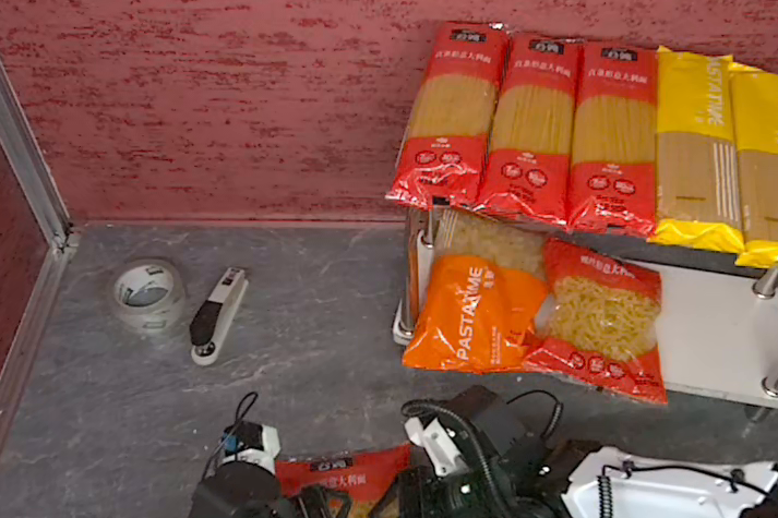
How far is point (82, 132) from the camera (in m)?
1.132
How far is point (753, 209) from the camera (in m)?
0.743
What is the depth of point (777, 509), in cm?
49.7
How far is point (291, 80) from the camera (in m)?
1.053
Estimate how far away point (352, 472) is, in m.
0.907
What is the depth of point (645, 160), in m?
0.782
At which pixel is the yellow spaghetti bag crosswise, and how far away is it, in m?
(699, 165), 0.780 m
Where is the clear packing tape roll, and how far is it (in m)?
(148, 292), 1.142 m
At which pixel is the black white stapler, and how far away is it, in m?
(212, 318), 1.065 m
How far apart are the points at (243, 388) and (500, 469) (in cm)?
45.8
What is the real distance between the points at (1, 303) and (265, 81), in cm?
48.6
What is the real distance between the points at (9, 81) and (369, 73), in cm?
48.6
